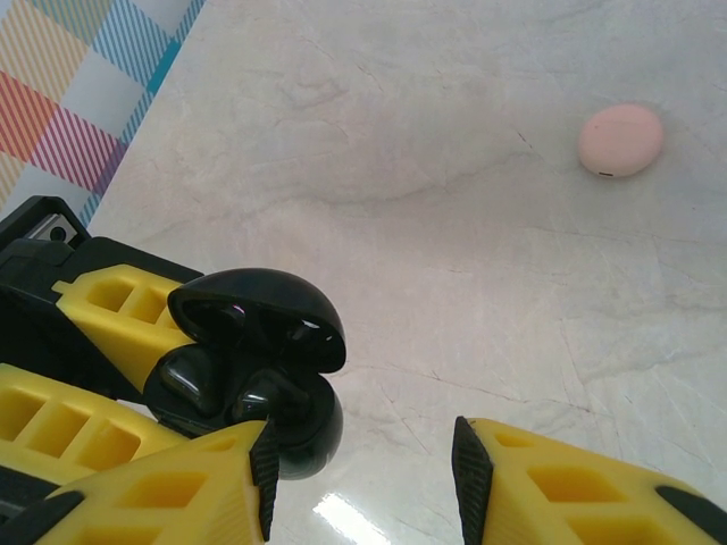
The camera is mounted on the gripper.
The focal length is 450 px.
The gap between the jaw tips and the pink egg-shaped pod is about 284 mm.
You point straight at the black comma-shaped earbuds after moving 22 mm to the left and 5 mm up.
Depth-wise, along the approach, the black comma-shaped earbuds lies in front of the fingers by 9 mm.
